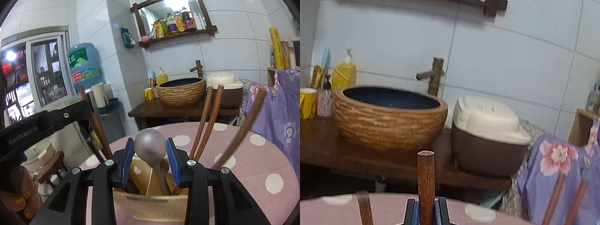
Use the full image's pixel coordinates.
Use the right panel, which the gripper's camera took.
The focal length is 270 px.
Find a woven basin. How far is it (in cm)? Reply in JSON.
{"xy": [389, 117], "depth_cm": 72.5}
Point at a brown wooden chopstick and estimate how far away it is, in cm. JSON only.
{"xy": [426, 190], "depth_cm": 12.0}
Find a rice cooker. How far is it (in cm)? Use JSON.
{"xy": [488, 137], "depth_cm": 69.3}
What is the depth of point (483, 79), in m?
1.13
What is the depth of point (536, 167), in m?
0.78
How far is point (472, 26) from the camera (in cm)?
105.6
